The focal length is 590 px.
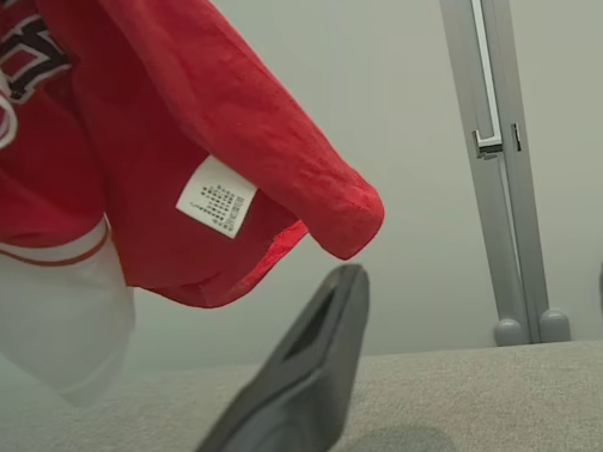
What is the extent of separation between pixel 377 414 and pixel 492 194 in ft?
1.221

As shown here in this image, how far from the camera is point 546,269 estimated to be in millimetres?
699

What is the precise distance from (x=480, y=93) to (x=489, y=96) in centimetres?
1.2

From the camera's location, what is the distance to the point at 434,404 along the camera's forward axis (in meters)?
0.406

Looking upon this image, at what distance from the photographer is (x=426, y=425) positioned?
38.5 centimetres

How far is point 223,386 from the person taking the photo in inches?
20.92

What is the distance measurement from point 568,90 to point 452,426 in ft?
1.399

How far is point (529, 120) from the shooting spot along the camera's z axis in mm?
647

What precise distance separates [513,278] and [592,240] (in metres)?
0.112

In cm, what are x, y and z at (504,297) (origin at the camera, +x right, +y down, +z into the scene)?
(26.1, 9.3, 73.1)

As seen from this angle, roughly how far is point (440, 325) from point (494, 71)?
1.123 feet

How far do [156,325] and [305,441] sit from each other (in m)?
0.879

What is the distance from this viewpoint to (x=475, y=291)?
743mm

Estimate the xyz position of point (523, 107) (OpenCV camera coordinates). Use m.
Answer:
(0.253, -0.140, 0.646)

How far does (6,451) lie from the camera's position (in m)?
0.531

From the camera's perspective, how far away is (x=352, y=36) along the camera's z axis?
0.694 meters

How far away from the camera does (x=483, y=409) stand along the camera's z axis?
382mm

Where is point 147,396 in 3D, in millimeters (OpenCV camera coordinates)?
(-126, 147, 555)
